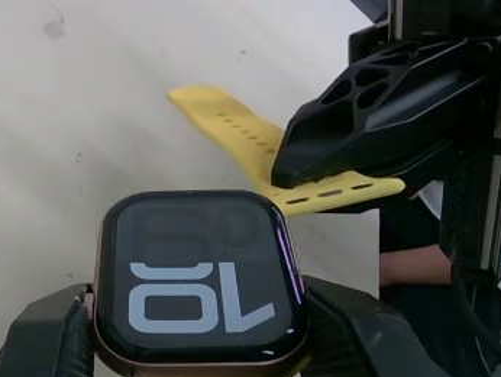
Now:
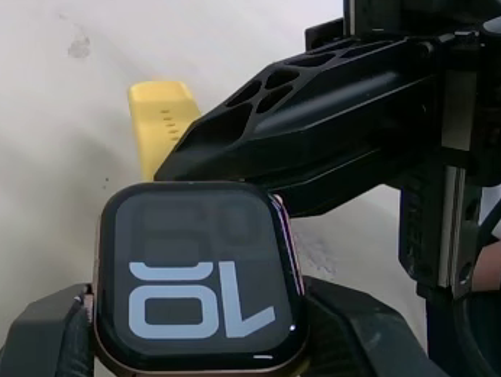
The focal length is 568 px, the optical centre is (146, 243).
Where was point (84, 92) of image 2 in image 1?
[62, 71]
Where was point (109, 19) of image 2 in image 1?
[85, 2]
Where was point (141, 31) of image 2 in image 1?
[115, 15]
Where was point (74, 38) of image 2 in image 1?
[51, 18]
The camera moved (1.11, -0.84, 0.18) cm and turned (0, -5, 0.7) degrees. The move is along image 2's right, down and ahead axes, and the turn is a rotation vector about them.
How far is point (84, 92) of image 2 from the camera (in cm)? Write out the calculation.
In image 1: (62, 71)
Lens distortion: small
Corrected for the turn = (62, 71) rotated by (0, 5, -0.7) degrees = (110, 73)
Parallax in x = 110 - 84 = 26 px
Pixels from centre = 110 - 146 = -36 px
Depth = (focal length * move right - pixels from centre * move ahead) / parallax = (568 * 1.11 - (-36) * 0.18) / 26 = (630.48 - (-6.48)) / 26 = 636.96 / 26 = 24.5 cm
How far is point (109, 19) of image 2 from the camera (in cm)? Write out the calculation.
In image 1: (85, 2)
Lens distortion: small
Corrected for the turn = (85, 2) rotated by (0, 5, -0.7) degrees = (132, 4)
Parallax in x = 132 - 109 = 23 px
Pixels from centre = 132 - 146 = -14 px
Depth = (focal length * move right - pixels from centre * move ahead) / parallax = (568 * 1.11 - (-14) * 0.18) / 23 = (630.48 - (-2.52)) / 23 = 633 / 23 = 27.5 cm
